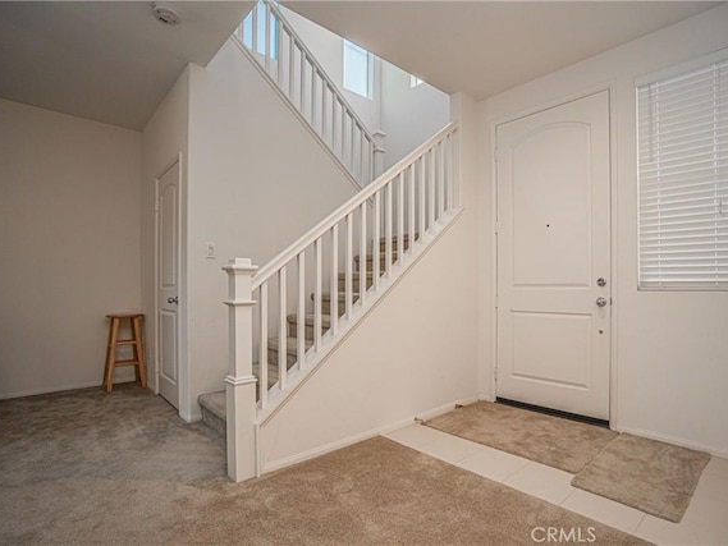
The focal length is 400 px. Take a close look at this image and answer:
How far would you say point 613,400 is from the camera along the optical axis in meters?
2.56

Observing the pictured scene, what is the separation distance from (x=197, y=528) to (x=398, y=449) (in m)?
1.11

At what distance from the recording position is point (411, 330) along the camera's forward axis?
2773mm

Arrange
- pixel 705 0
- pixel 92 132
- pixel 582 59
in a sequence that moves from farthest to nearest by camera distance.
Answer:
pixel 92 132, pixel 582 59, pixel 705 0

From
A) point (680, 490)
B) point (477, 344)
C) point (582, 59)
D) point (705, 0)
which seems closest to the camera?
point (680, 490)

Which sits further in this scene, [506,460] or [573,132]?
[573,132]

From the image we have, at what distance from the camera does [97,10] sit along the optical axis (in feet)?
7.95

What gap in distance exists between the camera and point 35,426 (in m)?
2.86

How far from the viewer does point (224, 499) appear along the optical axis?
5.96 feet

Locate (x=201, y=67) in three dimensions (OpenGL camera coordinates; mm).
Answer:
(-1199, 1530, -3036)

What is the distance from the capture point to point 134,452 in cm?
238

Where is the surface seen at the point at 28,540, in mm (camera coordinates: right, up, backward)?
(-1266, -1013, -1579)

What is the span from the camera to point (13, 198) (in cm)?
370

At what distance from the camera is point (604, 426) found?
8.52 feet

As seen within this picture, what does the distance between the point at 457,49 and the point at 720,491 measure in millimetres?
2848

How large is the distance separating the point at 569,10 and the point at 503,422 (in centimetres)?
260

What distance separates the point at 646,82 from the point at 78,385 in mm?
5251

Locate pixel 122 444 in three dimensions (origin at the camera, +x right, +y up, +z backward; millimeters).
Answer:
(-1463, -1042, -2506)

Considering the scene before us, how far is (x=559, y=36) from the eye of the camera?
97.7 inches

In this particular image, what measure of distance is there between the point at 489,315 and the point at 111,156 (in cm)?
399

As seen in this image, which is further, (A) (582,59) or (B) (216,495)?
(A) (582,59)

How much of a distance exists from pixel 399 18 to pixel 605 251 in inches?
77.9

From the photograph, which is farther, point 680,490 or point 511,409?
point 511,409
